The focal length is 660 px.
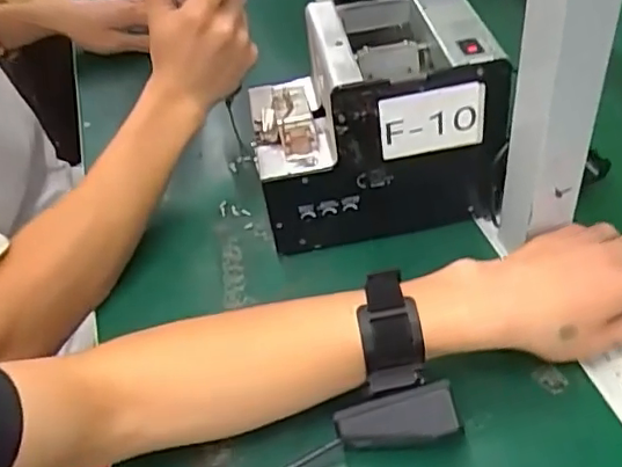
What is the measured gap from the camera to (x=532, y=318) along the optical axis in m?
0.376

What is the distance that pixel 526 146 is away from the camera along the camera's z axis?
19.25 inches

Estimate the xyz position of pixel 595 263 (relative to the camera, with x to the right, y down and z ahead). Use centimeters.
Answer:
(17.9, 1.9, 40.1)

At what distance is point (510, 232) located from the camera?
0.526m

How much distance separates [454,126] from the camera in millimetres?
453

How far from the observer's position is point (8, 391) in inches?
12.81

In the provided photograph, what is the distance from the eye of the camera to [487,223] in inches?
20.37

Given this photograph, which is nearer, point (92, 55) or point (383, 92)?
point (383, 92)

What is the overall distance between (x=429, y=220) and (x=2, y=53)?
1.765 ft

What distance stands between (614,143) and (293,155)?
413mm

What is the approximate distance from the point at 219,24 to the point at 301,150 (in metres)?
0.135

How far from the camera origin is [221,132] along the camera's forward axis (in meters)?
0.695

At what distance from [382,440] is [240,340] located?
0.330 feet

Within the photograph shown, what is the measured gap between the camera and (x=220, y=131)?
0.691 meters

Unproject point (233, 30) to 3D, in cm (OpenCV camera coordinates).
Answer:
(-6.1, -16.1, 52.5)

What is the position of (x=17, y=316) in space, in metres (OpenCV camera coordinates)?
(-0.195, 0.055, 0.472)

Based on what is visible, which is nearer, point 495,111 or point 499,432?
point 499,432

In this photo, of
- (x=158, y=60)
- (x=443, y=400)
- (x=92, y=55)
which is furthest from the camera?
(x=92, y=55)

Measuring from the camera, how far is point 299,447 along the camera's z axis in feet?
1.324

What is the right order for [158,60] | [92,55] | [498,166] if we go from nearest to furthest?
[498,166], [158,60], [92,55]

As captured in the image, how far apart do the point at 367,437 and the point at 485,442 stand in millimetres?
74

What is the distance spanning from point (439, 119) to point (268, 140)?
0.428 feet

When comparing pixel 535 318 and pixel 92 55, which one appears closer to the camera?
pixel 535 318
